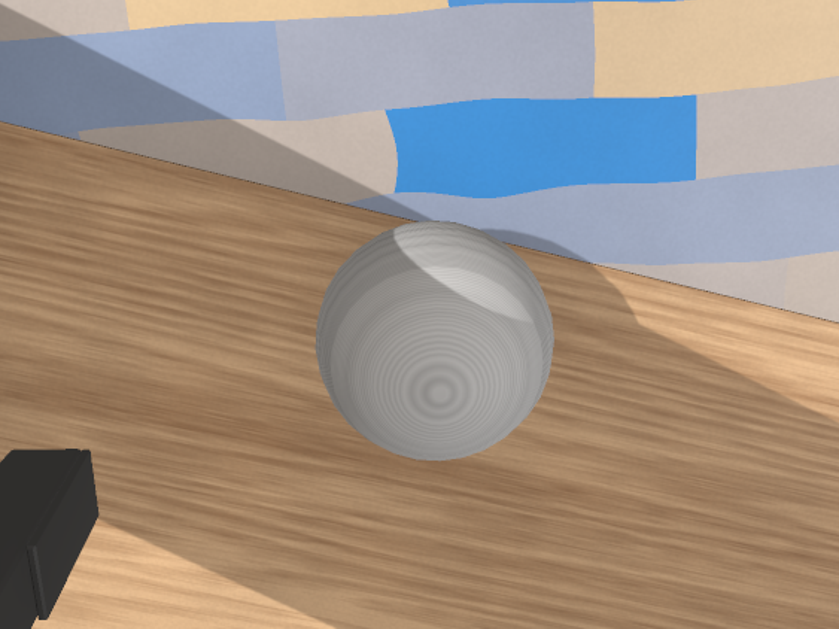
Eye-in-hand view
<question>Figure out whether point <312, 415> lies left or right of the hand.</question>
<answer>Going by the photo, left.</answer>
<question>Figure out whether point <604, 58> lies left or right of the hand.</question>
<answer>Going by the photo, right.</answer>
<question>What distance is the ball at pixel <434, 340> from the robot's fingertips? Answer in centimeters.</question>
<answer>About 2.0 cm from the ball at pixel <434, 340>.</answer>
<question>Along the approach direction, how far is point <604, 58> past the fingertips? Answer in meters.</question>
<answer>0.053 m in the pointing direction.</answer>
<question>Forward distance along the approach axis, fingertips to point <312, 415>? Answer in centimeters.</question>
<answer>Looks like 5.0 cm.</answer>
